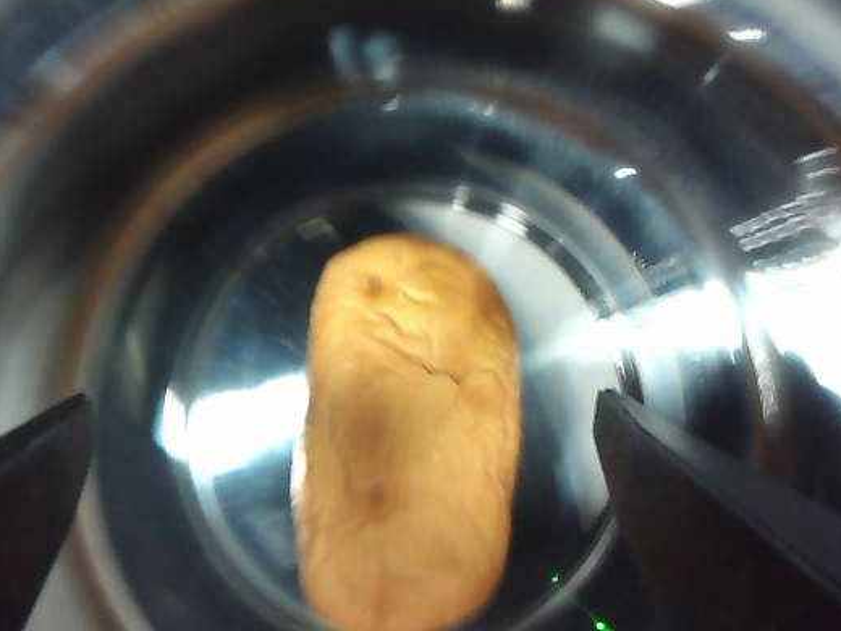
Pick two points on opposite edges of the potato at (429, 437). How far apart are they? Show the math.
Actual size ≈ 4.5 cm
Endpoints: (304, 424), (519, 447)
Size in pixels = √((519 − 304)² + (447 − 424)²) = 216 px
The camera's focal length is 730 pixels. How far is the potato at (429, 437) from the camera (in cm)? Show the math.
Depth = focal length × actual size / size in pixels = 730 × 4.5 / 216 = 15.2 cm
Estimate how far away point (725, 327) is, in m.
0.172
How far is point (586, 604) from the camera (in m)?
0.181
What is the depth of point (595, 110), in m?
0.184
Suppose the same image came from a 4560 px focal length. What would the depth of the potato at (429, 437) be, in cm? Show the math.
Depth = focal length × actual size / size in pixels = 4560 × 4.5 / 216 = 95.0 cm
